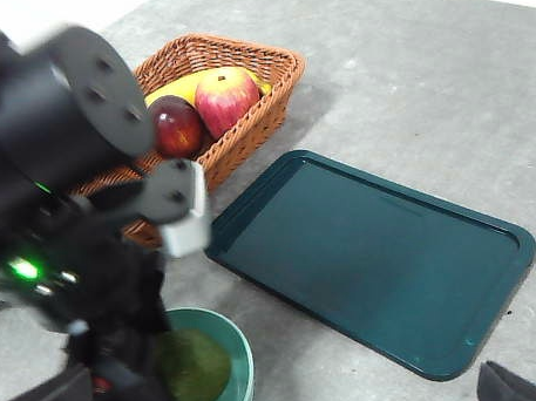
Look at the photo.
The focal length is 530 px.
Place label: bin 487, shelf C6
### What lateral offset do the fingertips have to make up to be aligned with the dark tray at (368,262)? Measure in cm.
right by 7.4 centimetres

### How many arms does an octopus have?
An octopus has eight arms.

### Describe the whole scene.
A dark green tray lies on a grey surface, with a wicker basket of fruit behind it to the left. A black robotic gripper, partly blurred, reaches in from the left. Below it is a green bowl with something green inside.

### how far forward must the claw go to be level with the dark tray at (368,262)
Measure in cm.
32.0 centimetres

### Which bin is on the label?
Bin 487

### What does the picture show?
A black robotic gripper is near a green bowl, a dark green tray and a wicker basket of fruit on a grey surface.

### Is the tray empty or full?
It is empty.

